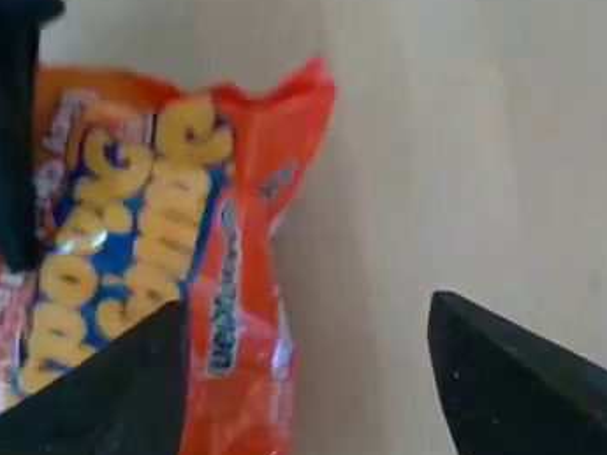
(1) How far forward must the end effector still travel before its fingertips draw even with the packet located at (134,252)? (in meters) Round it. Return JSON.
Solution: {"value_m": 0.03}
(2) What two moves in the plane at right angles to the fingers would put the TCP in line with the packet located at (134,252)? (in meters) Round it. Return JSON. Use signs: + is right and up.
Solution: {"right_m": -0.04, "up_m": 0.00}
